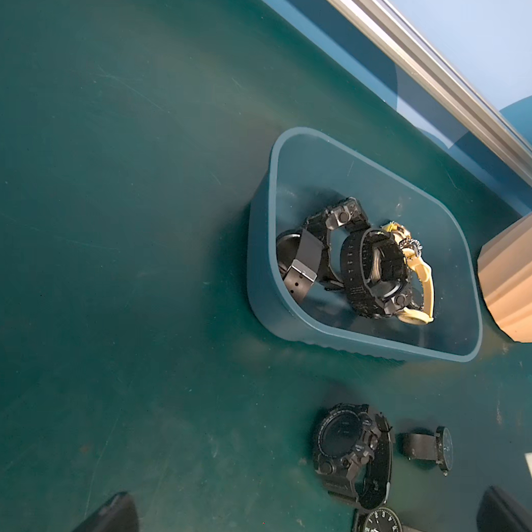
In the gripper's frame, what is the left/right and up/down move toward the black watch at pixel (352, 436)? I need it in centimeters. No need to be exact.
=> The alignment correction needed for the black watch at pixel (352, 436) in the gripper frame is 3 cm to the right and 11 cm down.
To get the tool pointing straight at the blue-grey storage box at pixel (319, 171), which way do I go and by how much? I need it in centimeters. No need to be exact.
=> Jog 1 cm to the right and 4 cm up.
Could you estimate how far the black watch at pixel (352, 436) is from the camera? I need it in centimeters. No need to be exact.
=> 24 cm.
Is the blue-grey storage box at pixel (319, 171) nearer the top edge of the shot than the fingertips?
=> Yes.
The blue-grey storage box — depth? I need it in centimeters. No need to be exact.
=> 30 cm, roughly.
